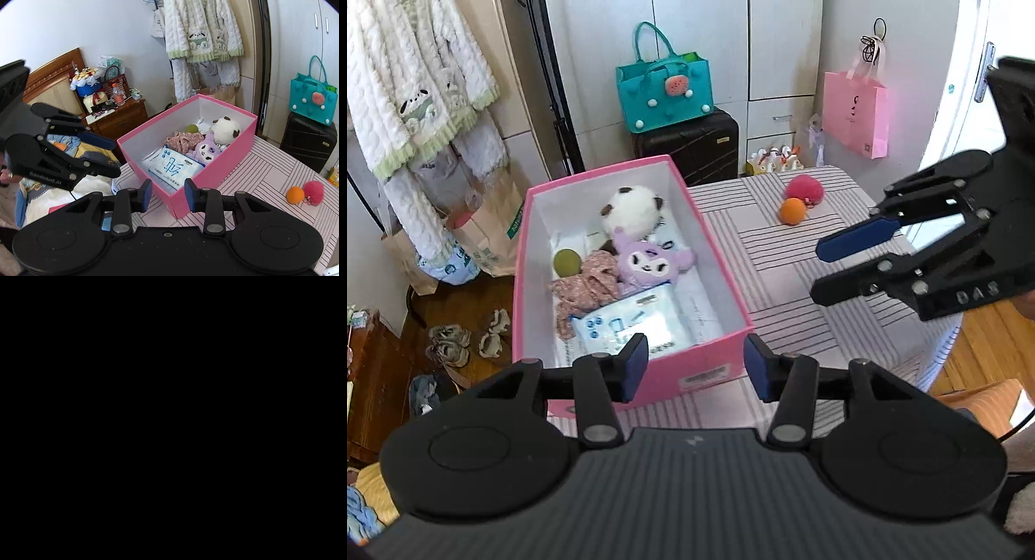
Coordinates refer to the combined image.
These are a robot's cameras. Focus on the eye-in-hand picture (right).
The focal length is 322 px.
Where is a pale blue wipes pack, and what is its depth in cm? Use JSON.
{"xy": [639, 323], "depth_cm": 34.8}
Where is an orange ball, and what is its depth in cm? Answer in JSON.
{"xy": [793, 211], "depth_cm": 46.9}
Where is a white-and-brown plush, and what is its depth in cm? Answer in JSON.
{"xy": [629, 207], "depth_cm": 40.1}
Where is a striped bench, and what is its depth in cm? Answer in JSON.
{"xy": [799, 267], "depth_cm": 43.3}
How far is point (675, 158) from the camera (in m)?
1.031
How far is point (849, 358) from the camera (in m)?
0.338
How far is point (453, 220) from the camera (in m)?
0.944
